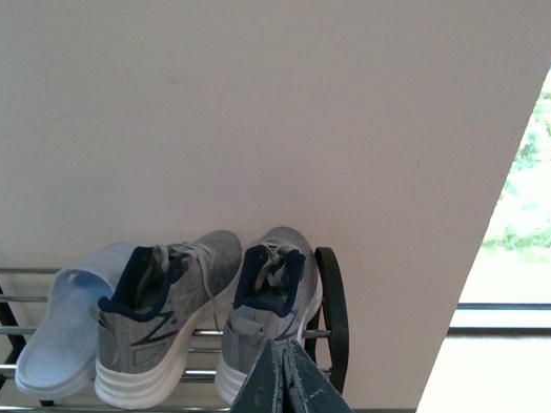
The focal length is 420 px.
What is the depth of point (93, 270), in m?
0.499
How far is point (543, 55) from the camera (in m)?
0.456
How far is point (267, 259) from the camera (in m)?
0.434
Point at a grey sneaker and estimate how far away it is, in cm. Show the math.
Pixel: (174, 286)
Endpoints: (117, 285), (192, 332)
Span in the image = √((192 - 117)² + (332 - 285)²) = 89 px
Real span ≈ 9.3 cm
Depth = focal length × real span / span in the image = 420 × 9.3 / 89 = 43.9 cm
